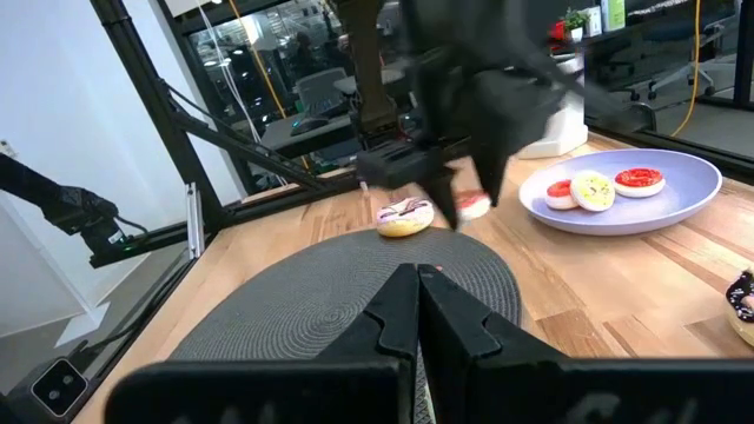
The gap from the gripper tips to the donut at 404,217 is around 39 centimeters.
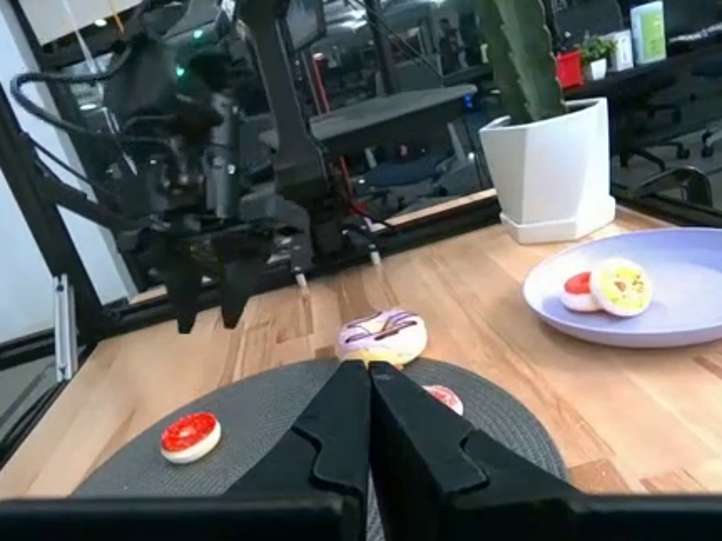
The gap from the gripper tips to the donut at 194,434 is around 35 centimeters.
